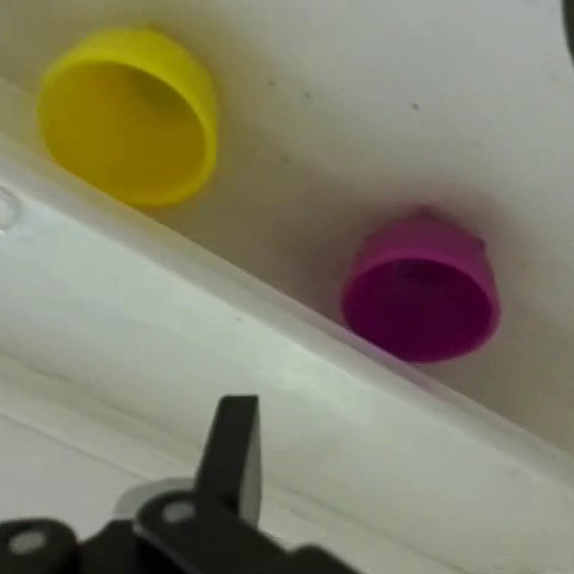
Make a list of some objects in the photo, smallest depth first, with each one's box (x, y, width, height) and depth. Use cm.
yellow plastic cup: [37, 28, 181, 179], 29.8 cm
magenta plastic cup: [341, 213, 160, 150], 34.5 cm

